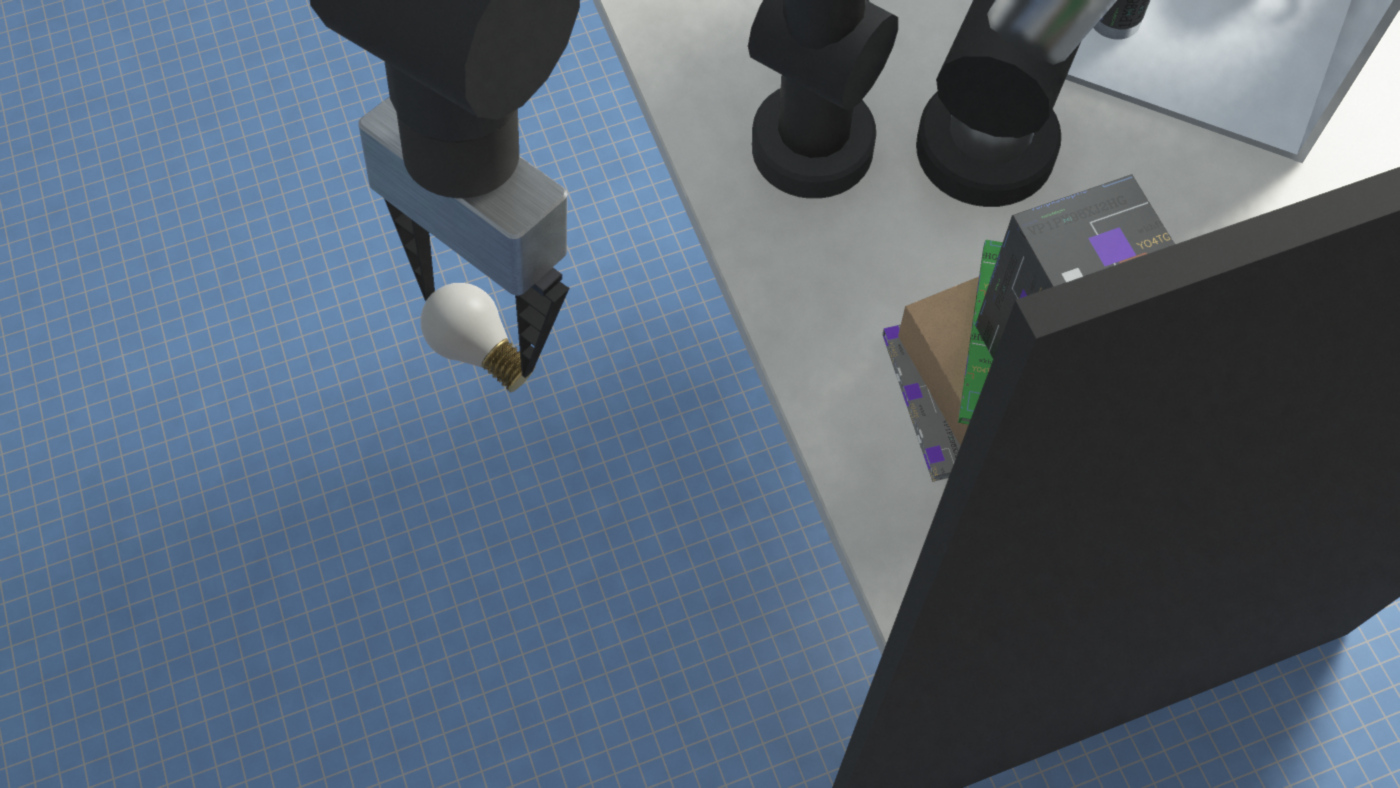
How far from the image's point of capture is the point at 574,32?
98.10 inches

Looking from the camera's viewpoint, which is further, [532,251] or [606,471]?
[606,471]

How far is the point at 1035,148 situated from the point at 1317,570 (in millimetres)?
512

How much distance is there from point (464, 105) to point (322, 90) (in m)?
1.89

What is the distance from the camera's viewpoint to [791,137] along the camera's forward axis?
1307mm

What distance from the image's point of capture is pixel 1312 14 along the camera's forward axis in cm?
141.6

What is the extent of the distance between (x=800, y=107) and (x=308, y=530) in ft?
3.81

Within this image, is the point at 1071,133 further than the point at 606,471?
No

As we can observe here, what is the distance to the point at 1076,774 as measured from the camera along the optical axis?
6.356ft

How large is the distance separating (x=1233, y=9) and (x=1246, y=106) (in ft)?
0.39

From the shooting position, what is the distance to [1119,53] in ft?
4.59

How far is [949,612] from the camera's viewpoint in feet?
3.27

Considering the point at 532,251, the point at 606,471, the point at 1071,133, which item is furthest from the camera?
the point at 606,471

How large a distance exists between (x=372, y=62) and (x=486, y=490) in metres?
0.83

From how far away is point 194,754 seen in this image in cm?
196.5

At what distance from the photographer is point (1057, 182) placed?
1.35m

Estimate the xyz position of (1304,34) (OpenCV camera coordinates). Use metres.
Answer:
(0.590, -0.351, 1.406)

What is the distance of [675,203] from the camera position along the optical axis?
2338 millimetres

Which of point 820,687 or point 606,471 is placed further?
point 606,471

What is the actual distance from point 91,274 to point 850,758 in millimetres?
1512

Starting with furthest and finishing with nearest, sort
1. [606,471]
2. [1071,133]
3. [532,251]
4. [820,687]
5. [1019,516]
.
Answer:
[606,471] → [820,687] → [1071,133] → [1019,516] → [532,251]

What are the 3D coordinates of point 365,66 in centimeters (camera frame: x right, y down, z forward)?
(-57.3, -56.1, 246.6)

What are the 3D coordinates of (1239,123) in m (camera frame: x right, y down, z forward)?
(0.510, -0.256, 1.361)
